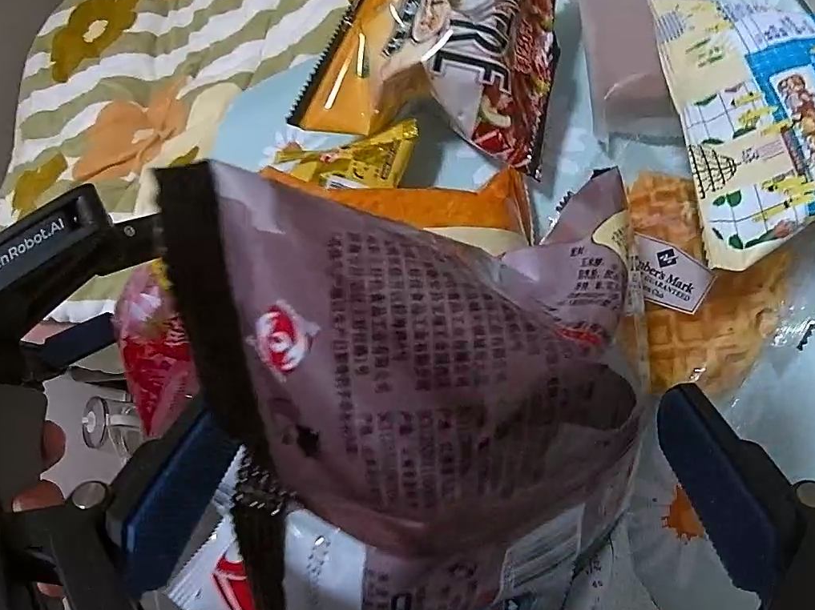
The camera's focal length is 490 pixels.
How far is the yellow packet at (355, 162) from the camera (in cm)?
22.5
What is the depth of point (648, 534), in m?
0.16
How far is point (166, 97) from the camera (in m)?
0.73
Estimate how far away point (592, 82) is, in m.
0.21
